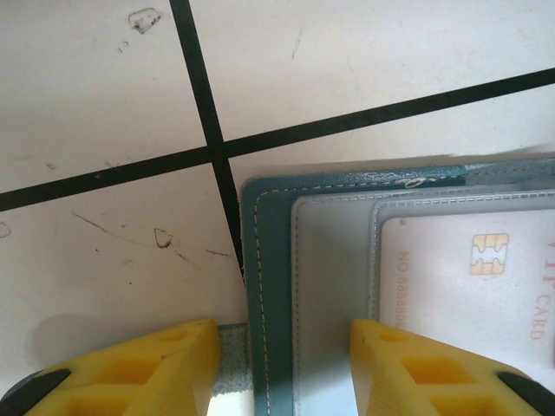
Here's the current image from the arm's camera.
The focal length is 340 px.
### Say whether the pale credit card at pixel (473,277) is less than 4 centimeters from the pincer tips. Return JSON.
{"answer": false}

